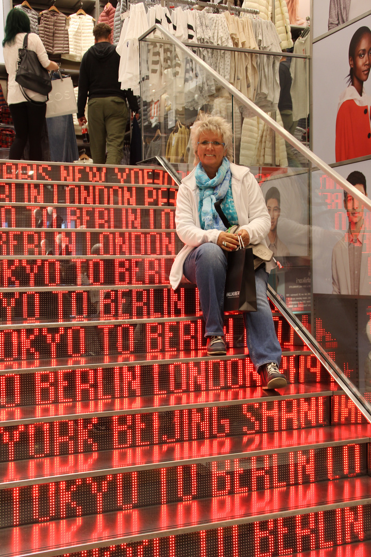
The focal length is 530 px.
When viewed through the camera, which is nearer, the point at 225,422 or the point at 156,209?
the point at 225,422

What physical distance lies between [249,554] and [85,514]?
680 mm

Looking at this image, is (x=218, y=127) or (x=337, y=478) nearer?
(x=337, y=478)

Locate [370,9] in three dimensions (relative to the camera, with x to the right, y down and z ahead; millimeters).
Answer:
(1482, -2160, 4254)

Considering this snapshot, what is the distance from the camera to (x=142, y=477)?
216 centimetres

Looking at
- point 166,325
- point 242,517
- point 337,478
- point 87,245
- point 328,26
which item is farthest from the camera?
point 328,26

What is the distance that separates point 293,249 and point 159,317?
0.86 m

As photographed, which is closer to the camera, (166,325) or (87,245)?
(166,325)

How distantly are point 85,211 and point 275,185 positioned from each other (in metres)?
1.33

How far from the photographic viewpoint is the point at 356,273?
8.45ft

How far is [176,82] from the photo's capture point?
4.44 m

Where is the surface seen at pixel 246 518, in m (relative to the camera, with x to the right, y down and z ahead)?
(0.23, 0.93, 2.06)

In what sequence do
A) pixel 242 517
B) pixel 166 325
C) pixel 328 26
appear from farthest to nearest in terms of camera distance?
1. pixel 328 26
2. pixel 166 325
3. pixel 242 517

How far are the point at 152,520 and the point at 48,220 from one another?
7.21ft

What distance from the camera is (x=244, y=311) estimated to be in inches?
108

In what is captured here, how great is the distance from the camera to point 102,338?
2812mm

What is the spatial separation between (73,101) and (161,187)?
84.0 inches

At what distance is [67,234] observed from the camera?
3426mm

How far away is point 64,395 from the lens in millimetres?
2512

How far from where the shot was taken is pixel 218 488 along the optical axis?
228 centimetres

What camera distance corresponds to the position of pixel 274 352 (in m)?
2.65

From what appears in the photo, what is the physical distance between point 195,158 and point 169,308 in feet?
3.40

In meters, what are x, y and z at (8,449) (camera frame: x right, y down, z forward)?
(-0.74, 0.72, 2.22)
